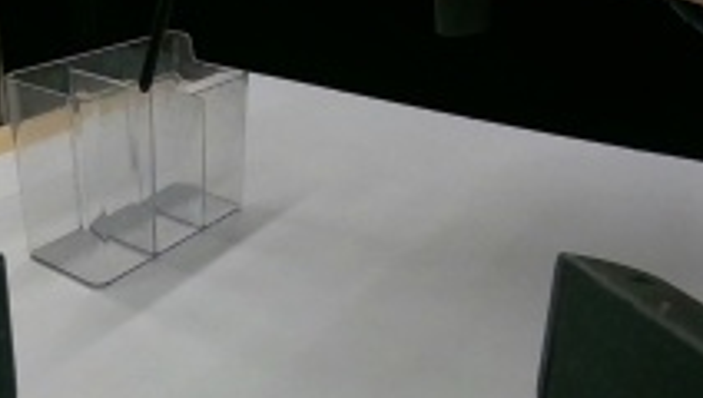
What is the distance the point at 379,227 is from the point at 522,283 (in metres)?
0.090

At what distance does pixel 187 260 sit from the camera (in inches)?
15.22

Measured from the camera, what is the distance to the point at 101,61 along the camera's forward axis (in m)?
0.383

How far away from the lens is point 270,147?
55.5 centimetres

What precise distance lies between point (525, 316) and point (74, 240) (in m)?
0.228

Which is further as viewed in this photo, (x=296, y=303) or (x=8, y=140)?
(x=8, y=140)

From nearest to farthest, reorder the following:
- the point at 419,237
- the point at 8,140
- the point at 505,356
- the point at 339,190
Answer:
the point at 505,356, the point at 419,237, the point at 339,190, the point at 8,140

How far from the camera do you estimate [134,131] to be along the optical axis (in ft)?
1.119

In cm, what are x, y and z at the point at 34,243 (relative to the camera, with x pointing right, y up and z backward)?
(-16.9, -2.3, -36.2)

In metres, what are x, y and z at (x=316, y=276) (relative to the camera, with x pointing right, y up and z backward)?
(-0.020, -0.042, -0.385)

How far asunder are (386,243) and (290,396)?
0.493ft

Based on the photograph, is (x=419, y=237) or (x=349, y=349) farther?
(x=419, y=237)

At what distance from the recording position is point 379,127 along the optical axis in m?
0.614

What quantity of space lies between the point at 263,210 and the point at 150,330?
14.5 centimetres

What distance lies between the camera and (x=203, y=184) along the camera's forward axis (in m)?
0.405

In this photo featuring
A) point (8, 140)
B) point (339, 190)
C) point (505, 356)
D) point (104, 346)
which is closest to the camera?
point (104, 346)

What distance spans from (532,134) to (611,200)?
12.8cm

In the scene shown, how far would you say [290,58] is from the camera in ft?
3.739

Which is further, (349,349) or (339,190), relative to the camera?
(339,190)

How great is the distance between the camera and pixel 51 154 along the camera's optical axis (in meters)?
0.330

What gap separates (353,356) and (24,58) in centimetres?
127.0

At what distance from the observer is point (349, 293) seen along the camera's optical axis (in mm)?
375

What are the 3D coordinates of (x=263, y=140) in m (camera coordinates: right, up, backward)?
(-0.070, 0.045, -0.564)
